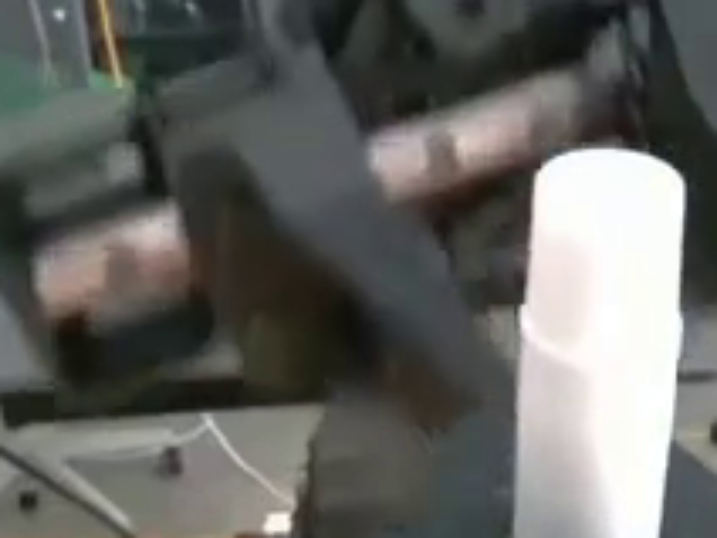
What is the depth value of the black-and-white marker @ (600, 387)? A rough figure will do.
69 millimetres
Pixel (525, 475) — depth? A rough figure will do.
74 millimetres
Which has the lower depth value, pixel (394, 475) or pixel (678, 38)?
pixel (678, 38)
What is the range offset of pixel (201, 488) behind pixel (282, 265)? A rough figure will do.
2271 millimetres
